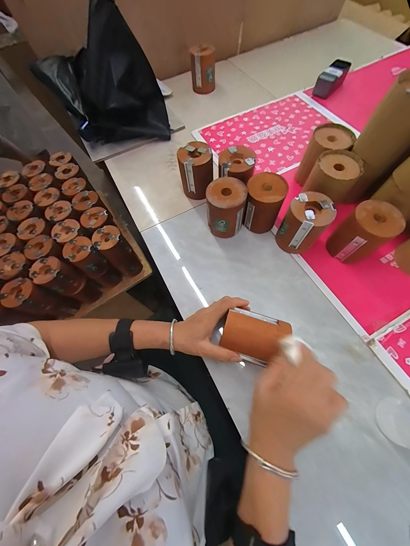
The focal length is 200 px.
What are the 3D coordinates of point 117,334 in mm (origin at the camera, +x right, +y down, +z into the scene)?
(-139, 97, 320)

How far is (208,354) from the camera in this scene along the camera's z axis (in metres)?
0.314

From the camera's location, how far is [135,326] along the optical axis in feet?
1.106

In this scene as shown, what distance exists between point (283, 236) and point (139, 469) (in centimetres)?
40.9

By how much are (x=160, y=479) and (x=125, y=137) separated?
757mm

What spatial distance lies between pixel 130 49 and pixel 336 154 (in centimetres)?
56.4

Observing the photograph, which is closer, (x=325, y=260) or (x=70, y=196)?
(x=325, y=260)

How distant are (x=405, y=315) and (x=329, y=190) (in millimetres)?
279

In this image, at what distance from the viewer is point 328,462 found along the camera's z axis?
0.979 ft

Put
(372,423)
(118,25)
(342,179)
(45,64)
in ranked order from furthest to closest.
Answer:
(45,64), (118,25), (342,179), (372,423)

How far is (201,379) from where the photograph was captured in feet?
1.886

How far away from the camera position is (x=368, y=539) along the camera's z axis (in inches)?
10.60

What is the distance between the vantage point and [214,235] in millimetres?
466

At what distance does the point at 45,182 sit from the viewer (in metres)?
0.658

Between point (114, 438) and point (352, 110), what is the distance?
3.362 ft

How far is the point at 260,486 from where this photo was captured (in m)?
0.214

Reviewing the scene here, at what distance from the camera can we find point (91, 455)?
16.3cm

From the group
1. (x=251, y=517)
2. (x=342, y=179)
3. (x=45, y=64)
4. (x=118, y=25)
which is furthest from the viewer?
(x=45, y=64)

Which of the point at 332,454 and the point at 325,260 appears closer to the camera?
the point at 332,454

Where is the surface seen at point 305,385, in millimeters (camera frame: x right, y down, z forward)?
(107, 120, 214)

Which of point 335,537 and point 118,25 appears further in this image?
point 118,25

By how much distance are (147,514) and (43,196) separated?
80.4cm

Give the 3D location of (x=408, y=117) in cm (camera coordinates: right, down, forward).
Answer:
(33.1, -25.4, 32.9)
